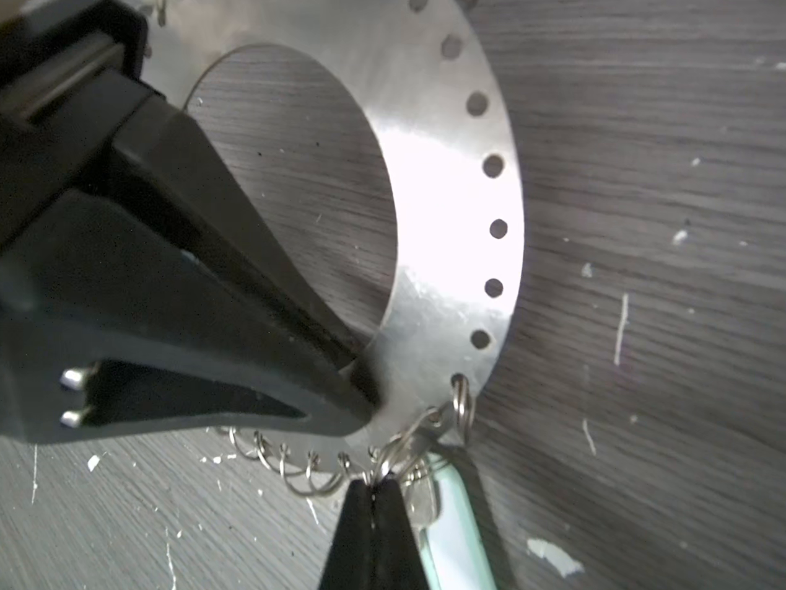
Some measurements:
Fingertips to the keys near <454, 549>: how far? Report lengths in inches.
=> 1.4
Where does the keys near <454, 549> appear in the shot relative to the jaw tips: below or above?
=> below
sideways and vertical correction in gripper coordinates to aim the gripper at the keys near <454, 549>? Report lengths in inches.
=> 0.9 to the right / 1.1 down
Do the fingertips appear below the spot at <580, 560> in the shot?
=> no
